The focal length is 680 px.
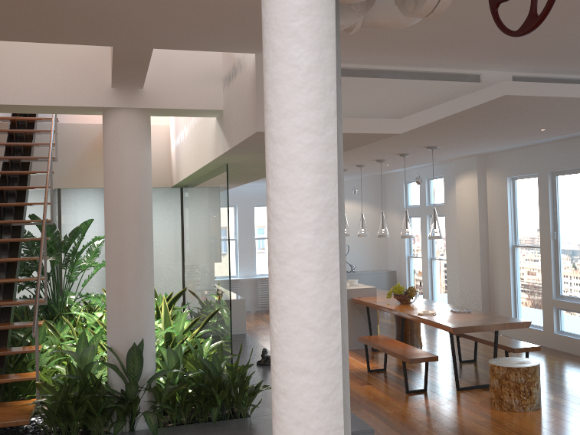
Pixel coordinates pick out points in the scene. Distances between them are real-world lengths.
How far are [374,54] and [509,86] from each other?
99 cm

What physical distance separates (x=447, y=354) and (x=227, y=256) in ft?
13.5

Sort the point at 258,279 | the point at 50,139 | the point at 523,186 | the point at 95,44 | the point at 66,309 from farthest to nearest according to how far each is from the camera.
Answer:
1. the point at 258,279
2. the point at 523,186
3. the point at 66,309
4. the point at 50,139
5. the point at 95,44

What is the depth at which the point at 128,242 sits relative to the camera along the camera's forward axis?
4.74 meters

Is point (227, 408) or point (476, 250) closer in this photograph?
point (227, 408)

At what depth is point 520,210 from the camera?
9.62 meters

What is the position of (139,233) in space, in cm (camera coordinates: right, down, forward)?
(-104, 11, 477)

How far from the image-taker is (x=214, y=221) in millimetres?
6434

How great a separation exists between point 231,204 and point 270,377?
26.1ft

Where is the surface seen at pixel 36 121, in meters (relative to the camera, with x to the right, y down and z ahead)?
(-2.85, -1.09, 7.82)

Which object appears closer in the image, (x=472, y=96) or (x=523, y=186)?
(x=472, y=96)

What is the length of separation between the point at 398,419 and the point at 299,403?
17.7 feet

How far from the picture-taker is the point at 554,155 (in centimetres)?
865

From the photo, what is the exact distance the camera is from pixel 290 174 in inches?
34.3

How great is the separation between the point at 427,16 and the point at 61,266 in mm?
7054

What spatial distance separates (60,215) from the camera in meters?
8.78

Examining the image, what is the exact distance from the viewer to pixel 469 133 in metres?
6.13

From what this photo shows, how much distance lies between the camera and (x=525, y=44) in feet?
12.2

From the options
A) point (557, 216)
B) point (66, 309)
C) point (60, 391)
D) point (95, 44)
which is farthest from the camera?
point (557, 216)

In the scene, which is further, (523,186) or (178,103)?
(523,186)

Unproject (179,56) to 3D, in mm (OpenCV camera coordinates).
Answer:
(-776, -1139, 4827)

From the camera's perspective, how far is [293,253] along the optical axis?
0.87 meters

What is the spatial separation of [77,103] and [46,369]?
229 centimetres
